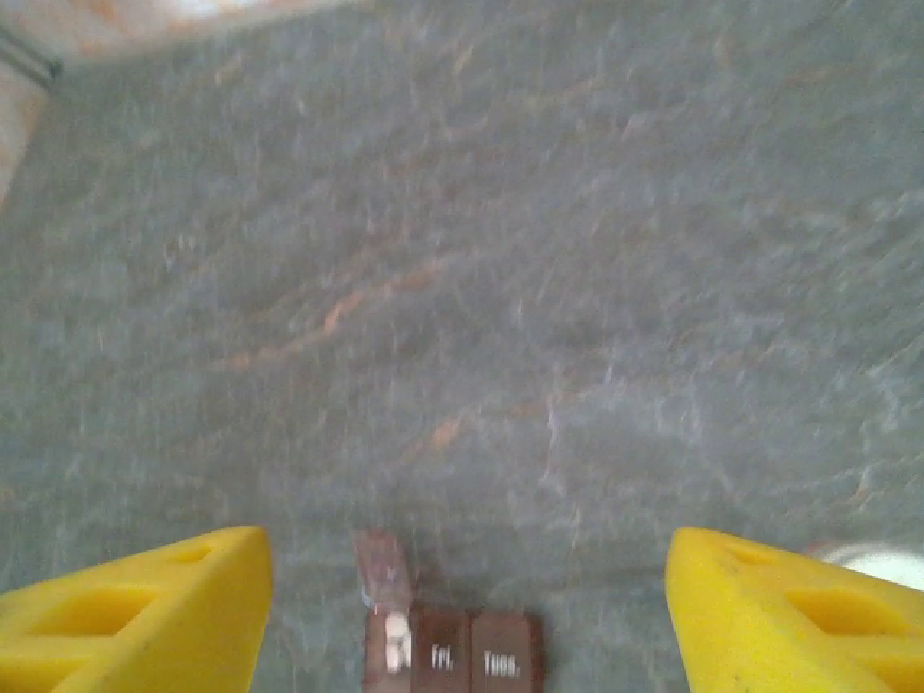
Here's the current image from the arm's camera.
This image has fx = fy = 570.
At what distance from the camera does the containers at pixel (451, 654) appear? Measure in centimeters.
It's roughly 25 cm from the lens.

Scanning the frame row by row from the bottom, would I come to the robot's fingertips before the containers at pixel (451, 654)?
No.

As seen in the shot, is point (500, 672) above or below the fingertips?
In the shot, point (500, 672) is below the fingertips.

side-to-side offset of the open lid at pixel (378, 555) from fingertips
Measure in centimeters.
It's 4 cm to the left.

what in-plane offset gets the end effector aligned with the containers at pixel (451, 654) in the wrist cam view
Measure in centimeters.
Move 1 cm to the left and 17 cm down to align with the containers at pixel (451, 654).

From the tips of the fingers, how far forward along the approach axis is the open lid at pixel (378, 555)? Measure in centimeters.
Close to 13 cm.

